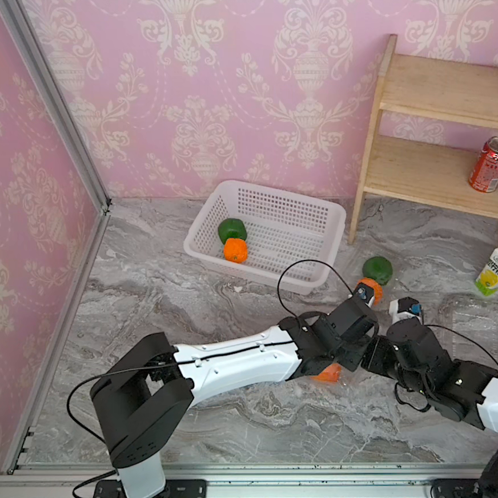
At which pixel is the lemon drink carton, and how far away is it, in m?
(492, 274), 0.974 m
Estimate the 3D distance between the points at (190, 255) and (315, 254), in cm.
32.0
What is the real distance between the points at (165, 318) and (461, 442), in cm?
67.7
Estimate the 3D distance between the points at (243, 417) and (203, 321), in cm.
23.9
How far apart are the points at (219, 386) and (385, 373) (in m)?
0.358
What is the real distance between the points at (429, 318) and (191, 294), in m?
0.571
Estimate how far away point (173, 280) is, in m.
1.059
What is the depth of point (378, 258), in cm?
103.0
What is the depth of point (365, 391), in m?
0.884
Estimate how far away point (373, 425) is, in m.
0.841
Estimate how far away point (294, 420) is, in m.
0.849
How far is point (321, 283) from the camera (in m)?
0.931
